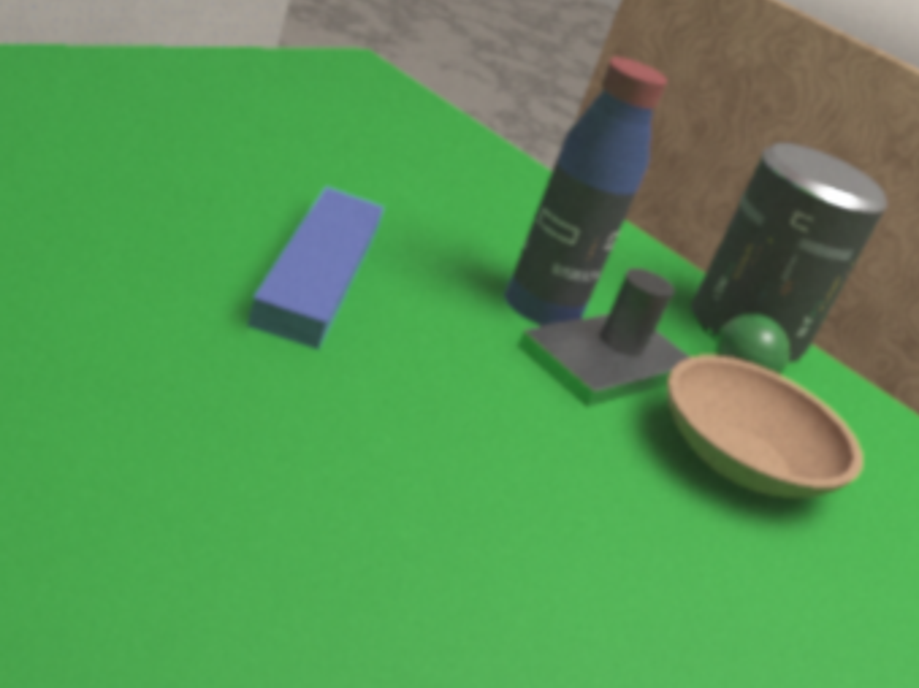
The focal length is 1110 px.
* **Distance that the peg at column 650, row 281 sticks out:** 38 mm
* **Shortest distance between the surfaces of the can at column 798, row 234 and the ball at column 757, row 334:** 9 mm
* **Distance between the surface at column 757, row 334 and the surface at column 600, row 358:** 90 mm
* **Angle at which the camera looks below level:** 30 degrees
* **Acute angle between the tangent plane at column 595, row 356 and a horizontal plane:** 1 degree
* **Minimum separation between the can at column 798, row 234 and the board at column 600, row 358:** 49 mm
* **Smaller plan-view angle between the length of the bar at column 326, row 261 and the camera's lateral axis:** 82 degrees
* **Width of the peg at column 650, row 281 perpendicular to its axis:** 26 mm
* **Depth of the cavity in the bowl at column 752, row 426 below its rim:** 24 mm
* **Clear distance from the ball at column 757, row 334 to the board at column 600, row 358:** 13 mm
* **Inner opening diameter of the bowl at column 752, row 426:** 89 mm
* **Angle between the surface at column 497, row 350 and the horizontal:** 0 degrees
